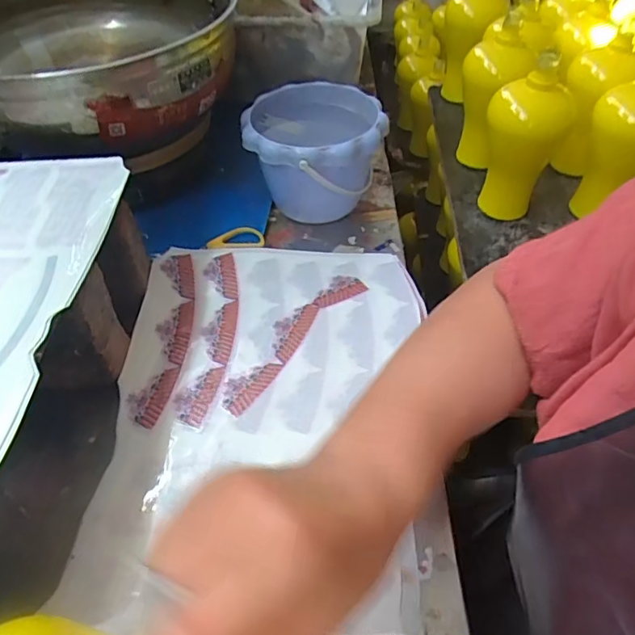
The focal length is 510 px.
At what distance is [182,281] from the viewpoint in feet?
1.79

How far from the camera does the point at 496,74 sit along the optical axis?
717mm

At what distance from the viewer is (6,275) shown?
0.38 meters

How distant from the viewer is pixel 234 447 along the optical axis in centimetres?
41.9

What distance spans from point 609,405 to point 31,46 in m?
0.94

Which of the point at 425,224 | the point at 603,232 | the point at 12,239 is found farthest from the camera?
the point at 425,224

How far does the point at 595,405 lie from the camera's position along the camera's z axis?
10.09 inches

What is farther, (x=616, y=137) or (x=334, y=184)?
(x=616, y=137)

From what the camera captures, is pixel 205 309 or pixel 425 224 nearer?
pixel 205 309

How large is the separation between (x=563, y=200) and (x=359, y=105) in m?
0.42

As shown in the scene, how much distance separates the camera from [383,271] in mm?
559

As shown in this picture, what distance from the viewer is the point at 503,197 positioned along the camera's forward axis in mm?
717

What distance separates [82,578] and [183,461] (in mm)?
102

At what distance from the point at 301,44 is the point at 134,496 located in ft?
1.98

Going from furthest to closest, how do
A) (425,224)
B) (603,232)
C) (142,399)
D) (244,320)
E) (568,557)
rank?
1. (425,224)
2. (244,320)
3. (142,399)
4. (603,232)
5. (568,557)

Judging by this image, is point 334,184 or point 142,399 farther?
point 334,184

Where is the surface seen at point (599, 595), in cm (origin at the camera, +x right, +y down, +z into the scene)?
(11.5, 11.4, 21.0)

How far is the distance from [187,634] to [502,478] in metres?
0.39

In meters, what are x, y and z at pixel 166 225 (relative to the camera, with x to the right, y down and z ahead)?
(-0.186, -0.113, 0.633)

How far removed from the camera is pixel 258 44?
2.309ft

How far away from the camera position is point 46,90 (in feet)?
1.49

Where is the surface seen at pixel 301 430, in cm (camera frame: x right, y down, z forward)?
(-1.3, 9.4, 42.9)

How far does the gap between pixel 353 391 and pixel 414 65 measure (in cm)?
117.8
